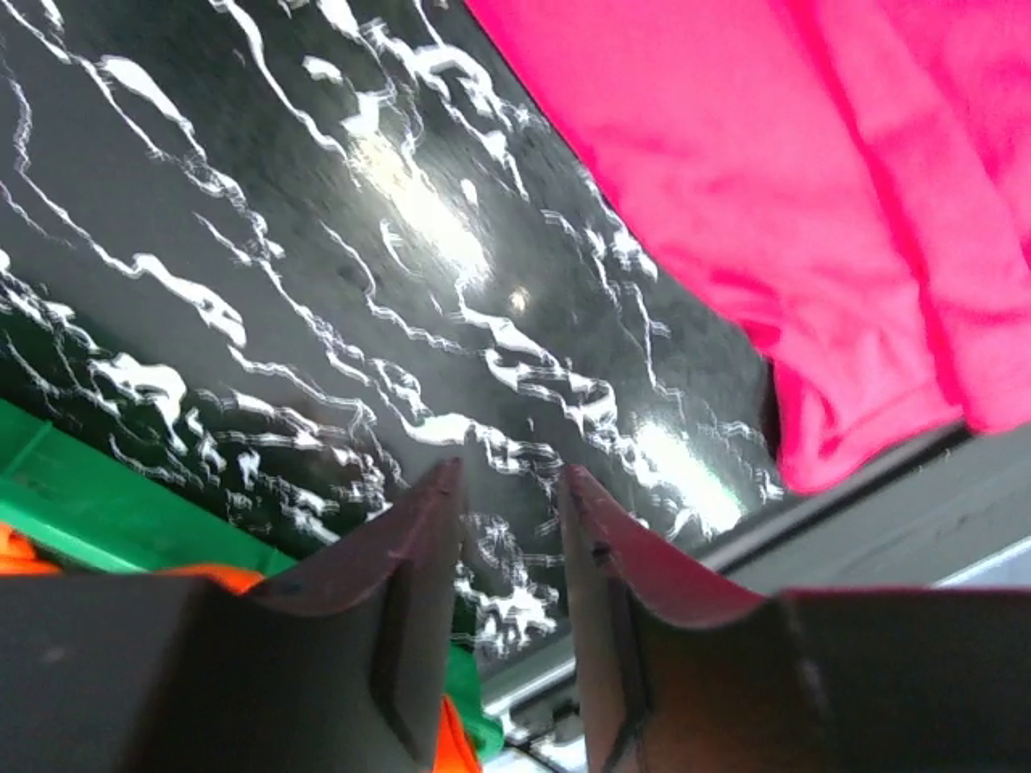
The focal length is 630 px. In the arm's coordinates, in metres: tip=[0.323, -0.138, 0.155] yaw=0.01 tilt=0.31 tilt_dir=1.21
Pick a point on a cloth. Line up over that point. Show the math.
Cloth: at (814, 160)
Going straight down, the gripper lands at: (475, 253)
Error right in the image ≈ 0.137 m
Error up in the image ≈ 0.041 m
Image right, in the arm's axes = (cos(yaw), sin(yaw)) = (cos(0.01), sin(0.01)) = (1.000, 0.010)
Image up, in the arm's axes = (-sin(yaw), cos(yaw)) = (-0.010, 1.000)
Move = error right × image right + error up × image up = 0.137 × (1.000, 0.010) + 0.041 × (-0.010, 1.000) = (0.137, 0.042) m
Target = tip + move = (0.323, -0.138) + (0.137, 0.042) = (0.460, -0.096) m
Length of the move = √(0.137² + 0.042²) = 0.143 m
Lined up before the move (within 0.02 m)? 0.143 ≥ 0.02, so no
